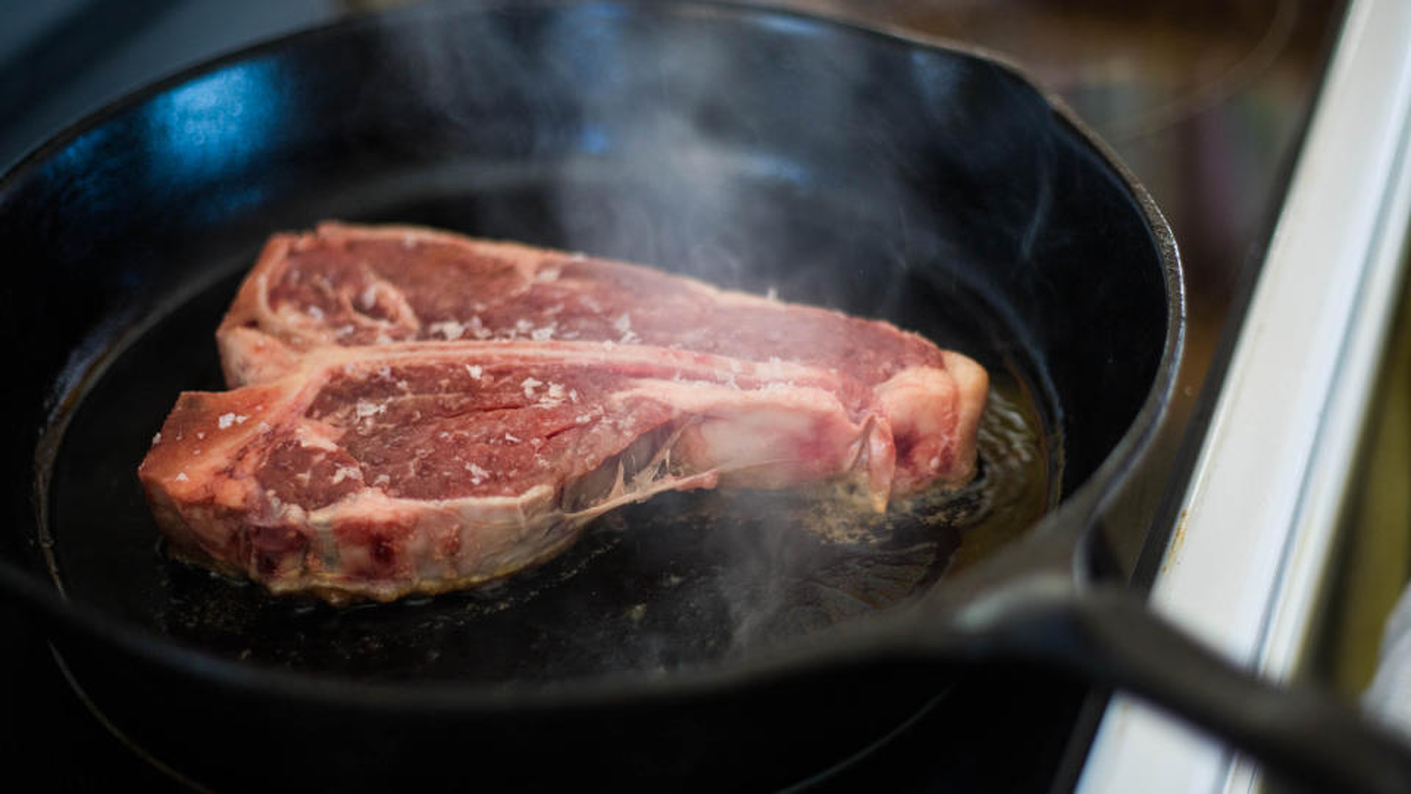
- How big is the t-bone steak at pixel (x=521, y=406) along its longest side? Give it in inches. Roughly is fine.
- 8 in
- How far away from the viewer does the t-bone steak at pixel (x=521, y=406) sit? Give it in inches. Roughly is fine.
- 14 in
